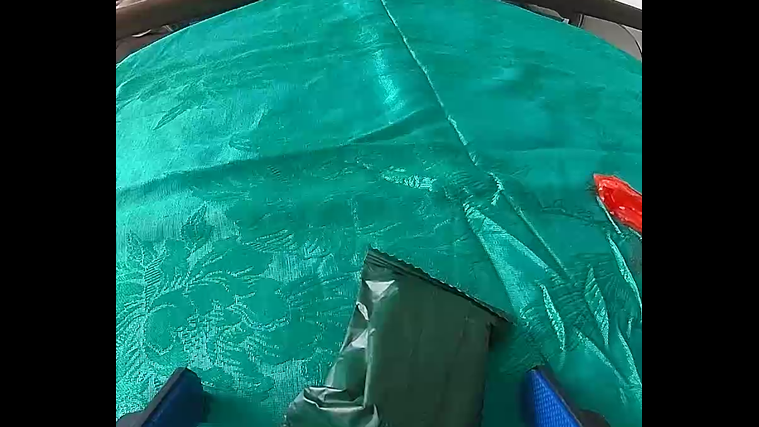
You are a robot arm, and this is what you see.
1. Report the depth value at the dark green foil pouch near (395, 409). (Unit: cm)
8.2 centimetres
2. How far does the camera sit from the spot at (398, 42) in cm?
27.6 centimetres
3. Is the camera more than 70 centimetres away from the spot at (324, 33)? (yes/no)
no
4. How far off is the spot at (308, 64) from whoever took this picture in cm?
24.5 centimetres
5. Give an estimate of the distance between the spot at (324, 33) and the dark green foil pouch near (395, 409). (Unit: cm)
28.5 centimetres
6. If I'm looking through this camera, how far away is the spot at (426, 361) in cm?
9.2 centimetres
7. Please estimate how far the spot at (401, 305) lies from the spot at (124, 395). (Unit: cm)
9.4 centimetres
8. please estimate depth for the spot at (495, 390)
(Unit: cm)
10.3 centimetres
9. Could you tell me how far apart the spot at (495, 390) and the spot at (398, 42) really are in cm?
25.2 centimetres
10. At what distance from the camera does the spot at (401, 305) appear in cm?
10.5 centimetres
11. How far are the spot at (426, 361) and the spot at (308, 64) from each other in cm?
21.5 centimetres
